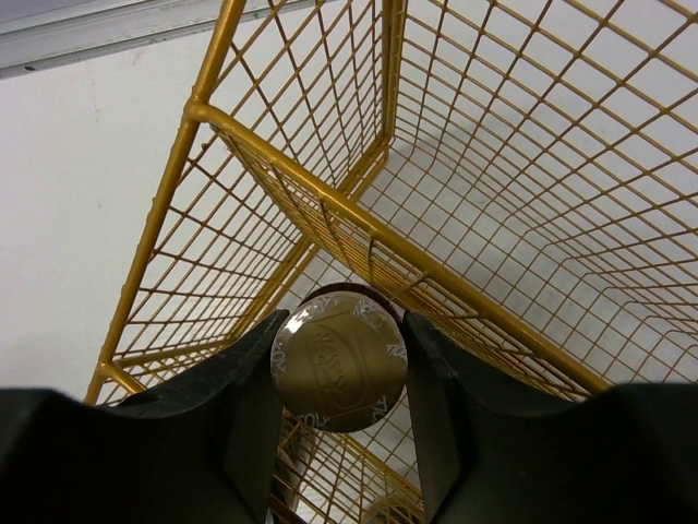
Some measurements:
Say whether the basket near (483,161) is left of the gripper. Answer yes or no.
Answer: No
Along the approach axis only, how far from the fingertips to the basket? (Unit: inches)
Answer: Approximately 6.2 inches
